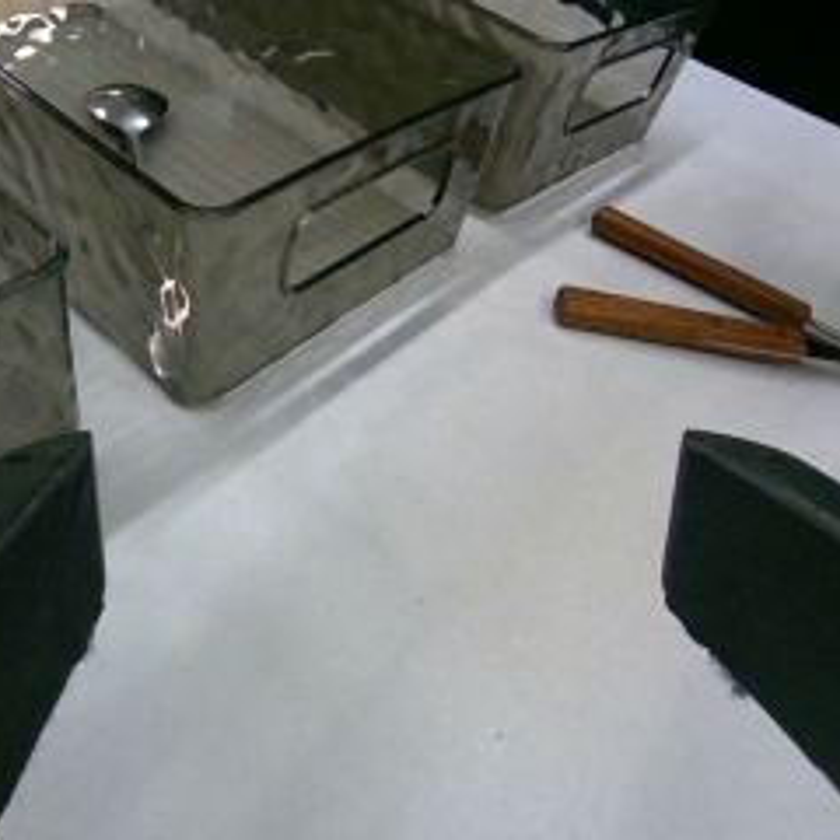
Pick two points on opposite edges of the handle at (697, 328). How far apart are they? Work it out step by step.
Real size ≈ 9.9 cm
Edge pixels: (554, 304), (802, 346)
Size in pixels = √((802 - 554)² + (346 - 304)²) = 252 px
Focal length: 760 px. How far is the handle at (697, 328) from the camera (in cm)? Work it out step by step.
Distance from the camera = focal length × real size / size in pixels = 760 × 9.9 / 252 = 29.9 cm
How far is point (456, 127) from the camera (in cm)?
25.3
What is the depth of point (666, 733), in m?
0.199
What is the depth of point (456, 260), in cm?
31.9
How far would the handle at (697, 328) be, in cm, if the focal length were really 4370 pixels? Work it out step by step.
Distance from the camera = focal length × real size / size in pixels = 4370 × 9.9 / 252 = 171.7 cm
